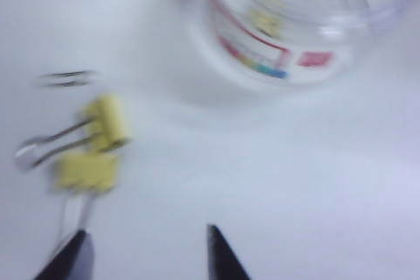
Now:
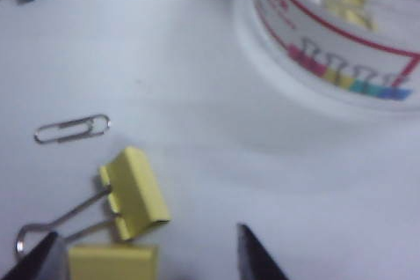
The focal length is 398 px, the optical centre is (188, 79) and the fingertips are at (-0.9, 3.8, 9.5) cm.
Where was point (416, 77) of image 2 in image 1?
[287, 63]
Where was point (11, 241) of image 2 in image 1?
[13, 151]
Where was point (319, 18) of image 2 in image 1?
[235, 21]
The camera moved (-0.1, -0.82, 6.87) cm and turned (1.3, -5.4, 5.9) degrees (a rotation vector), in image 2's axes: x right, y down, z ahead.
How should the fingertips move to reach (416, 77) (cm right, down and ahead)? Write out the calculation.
Match in image 1: (287, 63)
Lens distortion: small
With the camera's turn undone = (287, 63) rotated by (-1.3, 5.4, -5.9) degrees = (326, 59)
Disparity in x = 326 - 416 = -90 px
Pixels from centre = 326 - 188 = 138 px
Depth = (focal length × move right - pixels from centre × move ahead) / disparity = (398 × (-0.1) - 138 × 6.87) / (-90) = (-39.8 - 948.06) / (-90) = -987.86 / (-90) = 11.0 cm
Right of the camera = (x - centre x) × depth / focal length = (416 - 188) × 11.0 / 398 = 6.3 cm
Down from the camera = (y - centre y) × depth / focal length = (77 - 79) × 11.0 / 398 = -0.1 cm
From the fingertips = (right, down, depth) - fingertips = (6.3, -0.1, 11.0) - (-0.9, 3.8, 9.5) = (7.2, -3.9, 1.5) cm
Would closing now pinch that exact spot? no
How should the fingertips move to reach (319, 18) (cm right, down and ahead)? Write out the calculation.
Match in image 1: (235, 21)
Lens distortion: small
With the camera's turn undone = (235, 21) rotated by (-1.3, 5.4, -5.9) degrees = (267, 23)
Disparity in x = 267 - 319 = -52 px
Pixels from centre = 267 - 188 = 79 px
Depth = (focal length × move right - pixels from centre × move ahead) / disparity = (398 × (-0.1) - 79 × 6.87) / (-52) = (-39.8 - 542.73) / (-52) = -582.53 / (-52) = 11.2 cm
Right of the camera = (x - centre x) × depth / focal length = (319 - 188) × 11.2 / 398 = 3.7 cm
Down from the camera = (y - centre y) × depth / focal length = (18 - 79) × 11.2 / 398 = -1.7 cm
From the fingertips = (right, down, depth) - fingertips = (3.7, -1.7, 11.2) - (-0.9, 3.8, 9.5) = (4.6, -5.5, 1.7) cm
Would closing now pinch that exact spot? no
